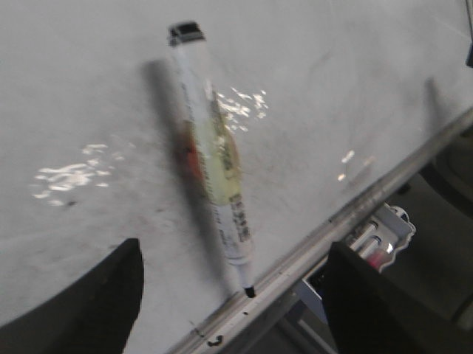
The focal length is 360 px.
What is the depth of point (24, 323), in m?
0.067
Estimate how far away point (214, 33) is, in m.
0.197
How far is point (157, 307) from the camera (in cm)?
16.7
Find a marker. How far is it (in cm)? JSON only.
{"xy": [217, 156], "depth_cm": 16.3}
